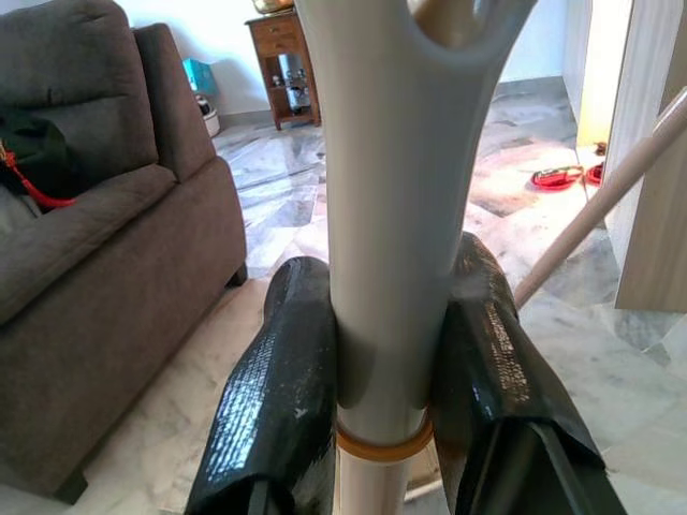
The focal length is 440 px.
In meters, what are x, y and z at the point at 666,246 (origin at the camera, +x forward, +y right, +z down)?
(0.930, 0.697, -0.018)

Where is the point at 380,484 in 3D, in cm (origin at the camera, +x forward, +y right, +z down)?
(10.6, 0.9, 5.7)

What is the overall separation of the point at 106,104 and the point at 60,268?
392 mm

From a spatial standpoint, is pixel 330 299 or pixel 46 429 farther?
pixel 46 429

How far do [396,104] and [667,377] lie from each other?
1.101 m

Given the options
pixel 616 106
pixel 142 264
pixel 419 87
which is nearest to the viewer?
pixel 419 87

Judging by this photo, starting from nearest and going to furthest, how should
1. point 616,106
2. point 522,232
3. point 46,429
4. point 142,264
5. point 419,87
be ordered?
point 419,87 → point 46,429 → point 142,264 → point 616,106 → point 522,232

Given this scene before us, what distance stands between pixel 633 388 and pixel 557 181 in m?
0.871

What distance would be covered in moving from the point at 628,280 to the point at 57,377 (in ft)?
4.094

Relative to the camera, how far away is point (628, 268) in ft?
3.252

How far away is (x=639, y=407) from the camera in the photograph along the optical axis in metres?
0.861

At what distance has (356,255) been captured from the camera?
66mm

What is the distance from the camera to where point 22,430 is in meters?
0.806

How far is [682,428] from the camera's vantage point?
2.696 ft

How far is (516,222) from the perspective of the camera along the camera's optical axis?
1440 mm

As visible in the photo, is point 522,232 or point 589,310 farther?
point 522,232

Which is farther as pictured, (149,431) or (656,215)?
(149,431)

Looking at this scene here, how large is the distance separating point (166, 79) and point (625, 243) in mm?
1170

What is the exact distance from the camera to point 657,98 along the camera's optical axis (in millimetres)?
816

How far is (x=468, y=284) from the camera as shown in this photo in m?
0.080

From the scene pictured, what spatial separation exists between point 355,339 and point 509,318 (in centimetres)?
2.6

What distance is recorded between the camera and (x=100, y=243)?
2.962 feet

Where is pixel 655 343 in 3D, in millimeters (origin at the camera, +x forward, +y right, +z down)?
(959, 695, 200)
